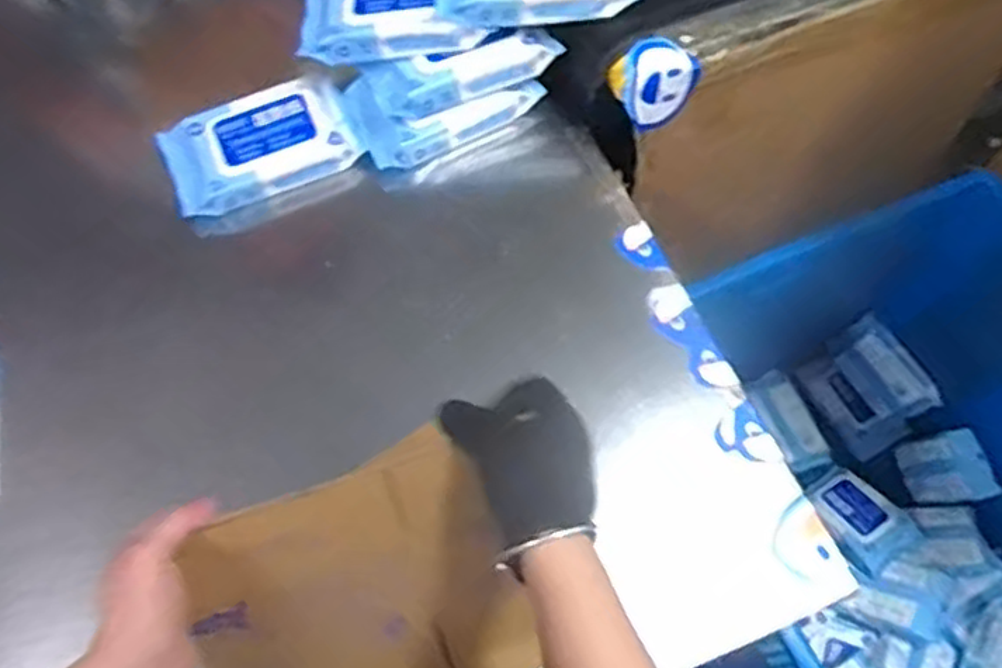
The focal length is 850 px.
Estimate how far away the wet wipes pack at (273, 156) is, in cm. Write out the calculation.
Endpoints: (170, 178), (344, 113)
Actual size ≈ 18.2 cm
Size in pixels = √((344 − 170)² + (178 − 113)²) = 186 px
Distance = focal length × actual size ÷ size in pixels = 850 × 18.2 ÷ 186 = 83.2 cm
